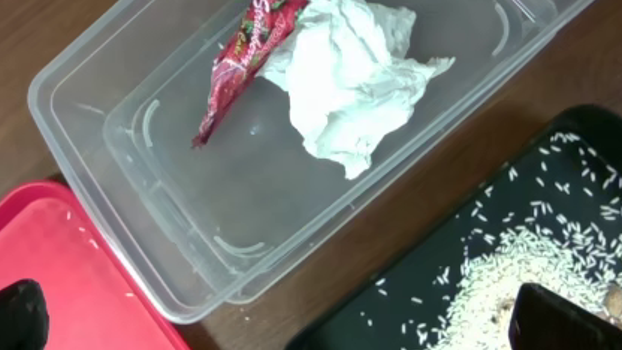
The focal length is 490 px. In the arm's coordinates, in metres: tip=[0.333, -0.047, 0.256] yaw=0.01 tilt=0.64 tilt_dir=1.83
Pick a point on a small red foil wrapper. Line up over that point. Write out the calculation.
Small red foil wrapper: pixel (277, 3)
Where the gripper would land: (347, 243)
Offset right in the picture ≈ -0.045 m
Offset up in the picture ≈ 0.171 m
Picture right, in the arm's axes = (cos(yaw), sin(yaw)) = (cos(0.01), sin(0.01)) = (1.000, 0.010)
Picture up, in the arm's axes = (-sin(yaw), cos(yaw)) = (-0.010, 1.000)
Move = offset right × picture right + offset up × picture up = -0.045 × (1.000, 0.010) + 0.171 × (-0.010, 1.000) = (-0.047, 0.171) m
Target = tip + move = (0.333, -0.047) + (-0.047, 0.171) = (0.286, 0.124) m
Distance to move = √((-0.047)² + 0.171²) = 0.177 m
Lined up before moving (within 0.02 m)? 0.177 ≥ 0.02, so no
